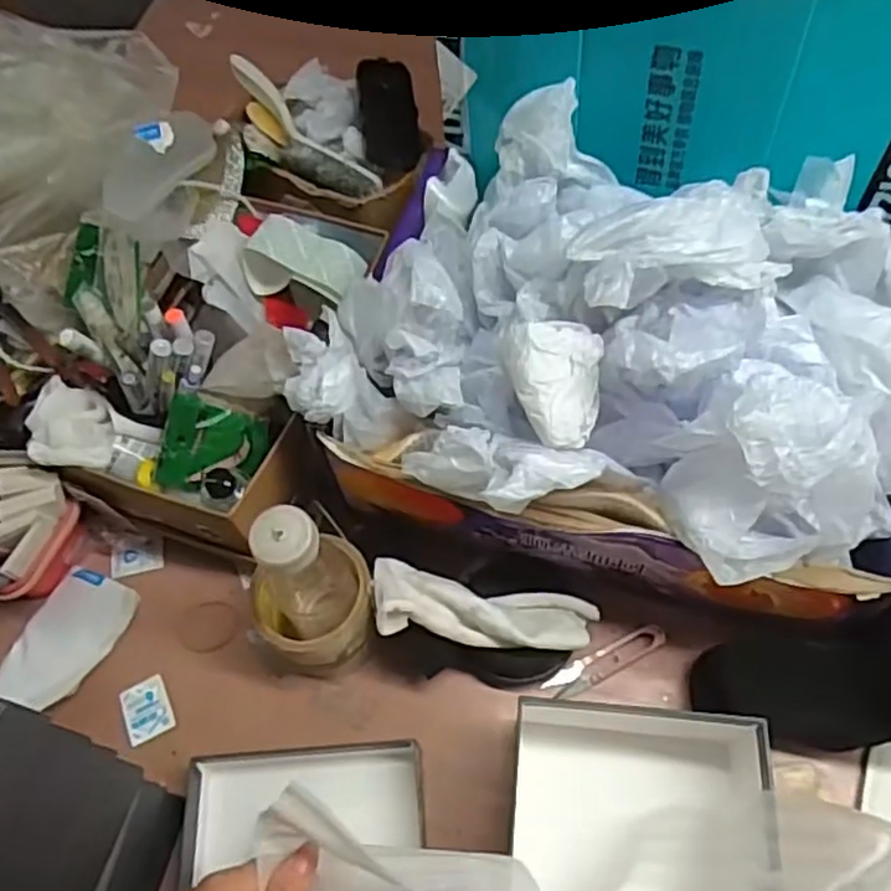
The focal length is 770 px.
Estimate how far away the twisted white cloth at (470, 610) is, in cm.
55.3
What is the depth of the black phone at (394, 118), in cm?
70.2
